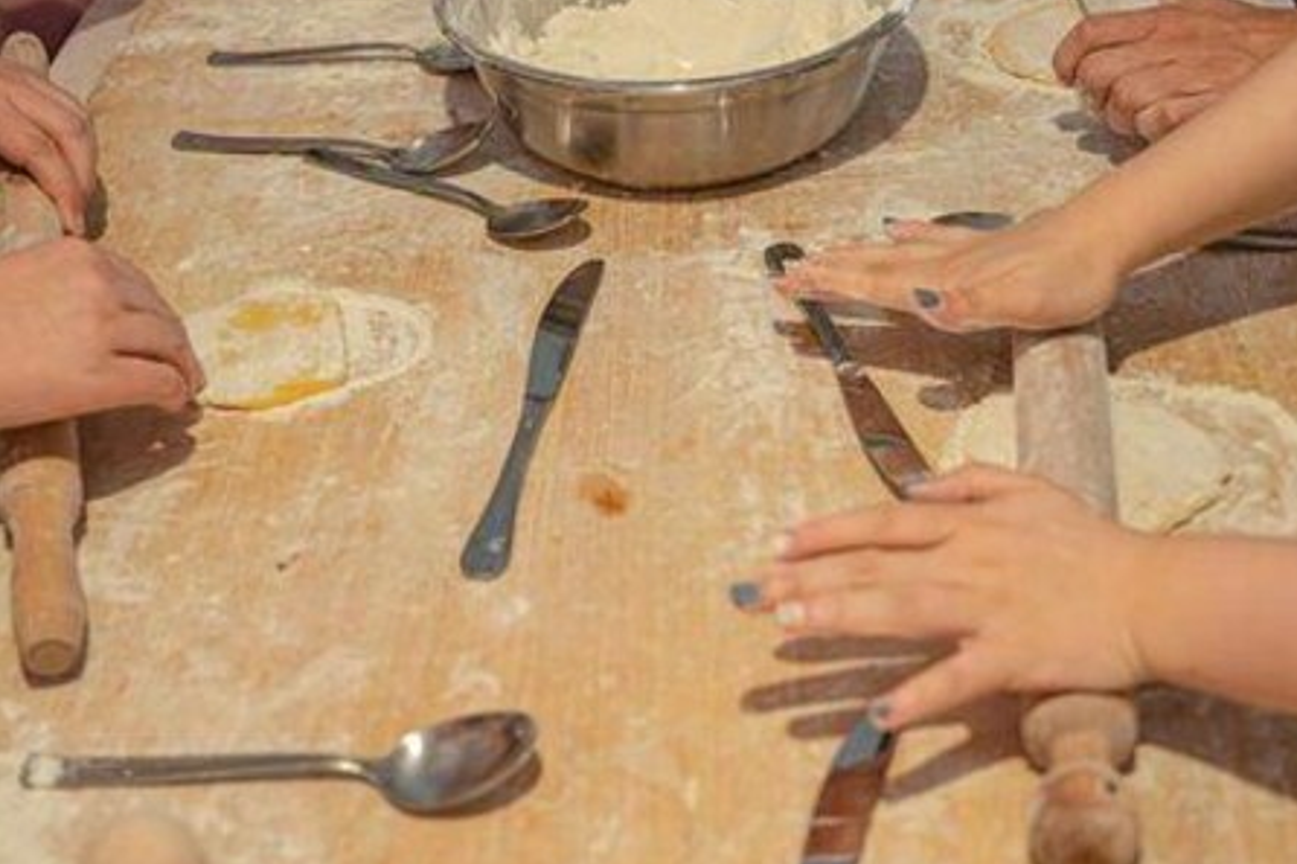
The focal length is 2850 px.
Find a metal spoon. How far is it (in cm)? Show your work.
Position in the image: (396, 772)
Endpoints: (18, 778), (536, 754)
Span in the image = sqrt((536 - 18)^2 + (778 - 754)^2) = 519 px
Actual span ≈ 20.5 cm
Depth = focal length * actual span / span in the image = 2850 * 20.5 / 519 = 112.6 cm
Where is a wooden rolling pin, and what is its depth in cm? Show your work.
Position in the image: (39, 458)
Endpoints: (15, 33), (50, 679)
Span in the image = sqrt((50 - 15)^2 + (679 - 33)^2) = 647 px
Actual span ≈ 28.3 cm
Depth = focal length * actual span / span in the image = 2850 * 28.3 / 647 = 124.7 cm
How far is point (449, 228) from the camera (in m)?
1.49
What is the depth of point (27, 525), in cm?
124.1
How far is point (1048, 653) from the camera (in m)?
1.10
